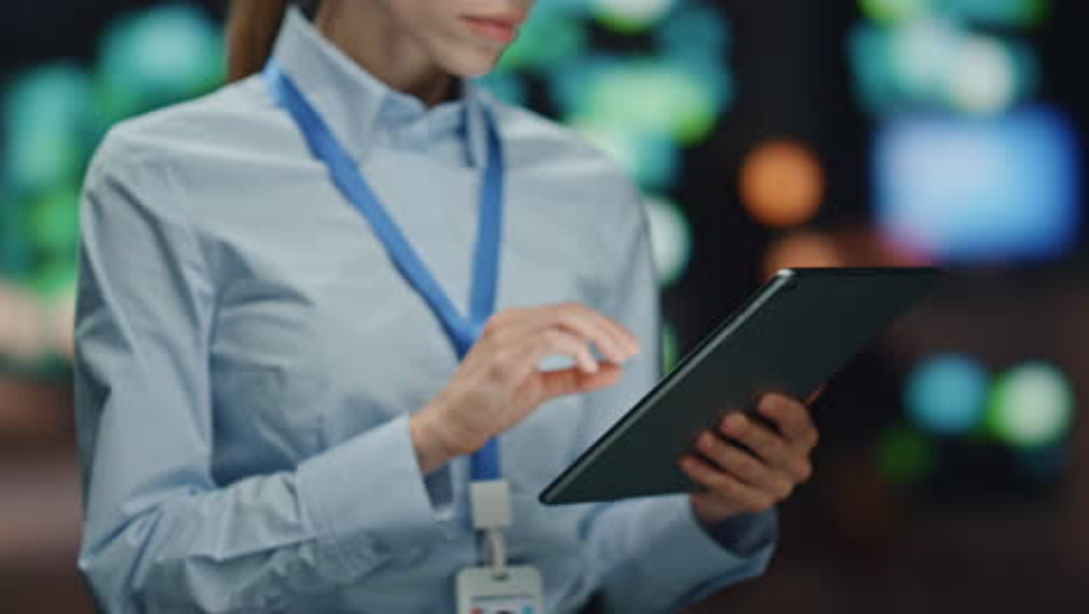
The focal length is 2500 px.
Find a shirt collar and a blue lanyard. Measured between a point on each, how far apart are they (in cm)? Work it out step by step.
Shirt collar: pixel (373, 96), depth ≈ 182.9 cm
Blue lanyard: pixel (399, 243), depth ≈ 179.9 cm
Gap in the image plane ≈ 11.0 cm
Depth gap = 182.9 − 179.9 = 3.0 cm
Straight-line distance = √(gap in the image plane² + depth gap²) = √(11.0² + 3.0²) = 11.4 cm
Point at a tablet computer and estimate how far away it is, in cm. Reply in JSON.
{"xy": [741, 375], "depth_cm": 167.2}
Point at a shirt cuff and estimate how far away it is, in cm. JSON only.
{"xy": [368, 496], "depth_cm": 169.9}
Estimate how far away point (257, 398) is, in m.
1.755
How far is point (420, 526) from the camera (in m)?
1.709
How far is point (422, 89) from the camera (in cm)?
188.0
